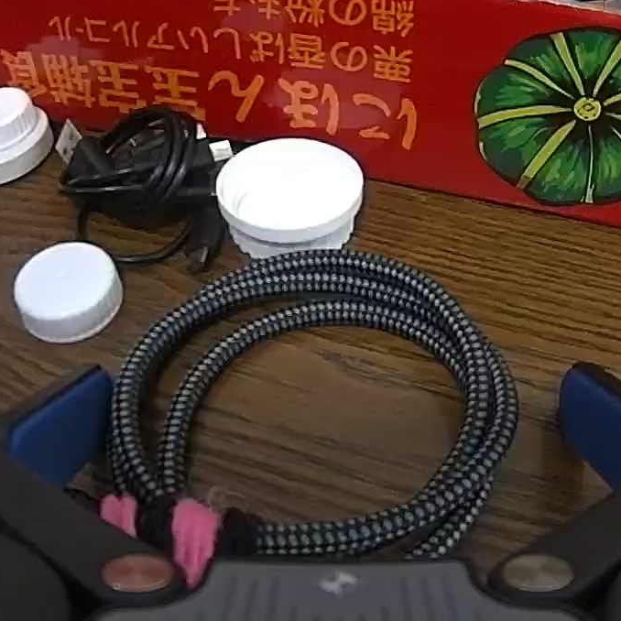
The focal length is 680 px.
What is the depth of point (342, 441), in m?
0.149
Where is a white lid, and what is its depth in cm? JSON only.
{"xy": [289, 197], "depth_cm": 18.9}
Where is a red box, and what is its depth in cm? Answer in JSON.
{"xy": [157, 64], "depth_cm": 20.9}
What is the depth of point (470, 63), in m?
0.179
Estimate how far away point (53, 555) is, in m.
0.056
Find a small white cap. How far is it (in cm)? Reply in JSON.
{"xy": [69, 290], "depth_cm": 17.0}
